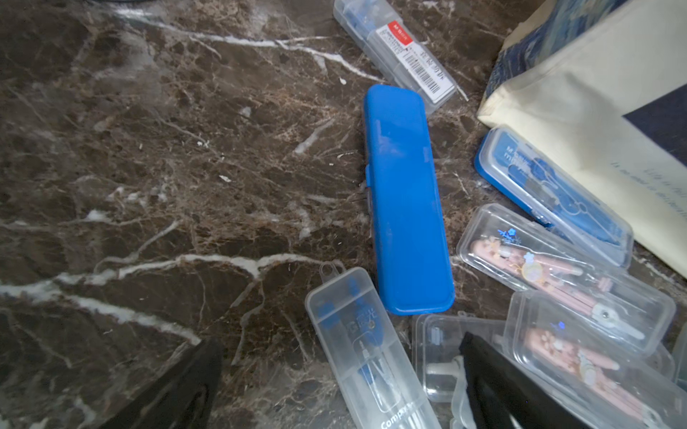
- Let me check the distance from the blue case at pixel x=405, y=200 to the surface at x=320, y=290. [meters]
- approx. 0.081 meters
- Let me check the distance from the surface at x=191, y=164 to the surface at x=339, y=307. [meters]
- approx. 0.126 meters
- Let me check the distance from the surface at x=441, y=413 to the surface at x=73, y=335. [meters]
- approx. 0.211 meters
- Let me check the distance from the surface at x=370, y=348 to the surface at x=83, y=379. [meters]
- approx. 0.144 meters
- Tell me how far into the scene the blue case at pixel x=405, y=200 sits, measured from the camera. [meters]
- approx. 0.168 meters
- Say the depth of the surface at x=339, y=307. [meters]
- approx. 0.140 meters
